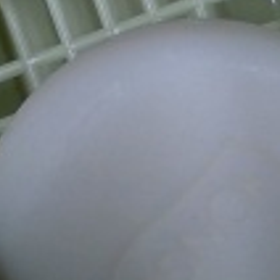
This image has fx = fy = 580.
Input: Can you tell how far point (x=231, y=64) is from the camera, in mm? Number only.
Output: 65
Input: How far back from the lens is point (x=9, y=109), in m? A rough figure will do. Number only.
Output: 0.12
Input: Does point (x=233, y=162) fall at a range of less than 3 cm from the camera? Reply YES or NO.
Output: NO.
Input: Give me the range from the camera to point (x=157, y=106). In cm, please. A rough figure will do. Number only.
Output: 6
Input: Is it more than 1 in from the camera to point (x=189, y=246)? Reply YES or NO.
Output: YES.
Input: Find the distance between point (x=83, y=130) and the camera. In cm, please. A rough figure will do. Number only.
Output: 7
